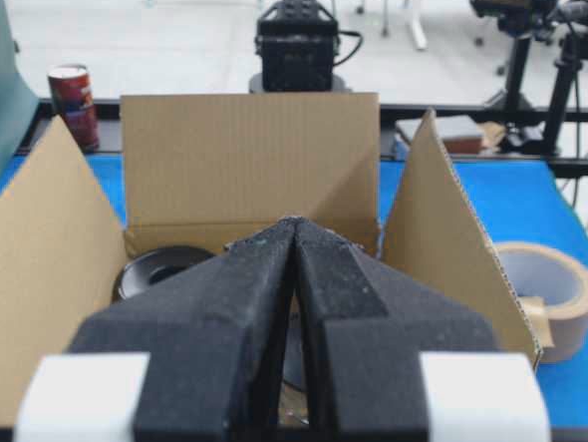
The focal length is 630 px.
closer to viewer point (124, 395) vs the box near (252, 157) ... Point (124, 395)
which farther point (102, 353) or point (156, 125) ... Point (156, 125)
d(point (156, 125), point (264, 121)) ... 7.6 cm
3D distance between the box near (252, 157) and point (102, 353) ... 38.9 cm
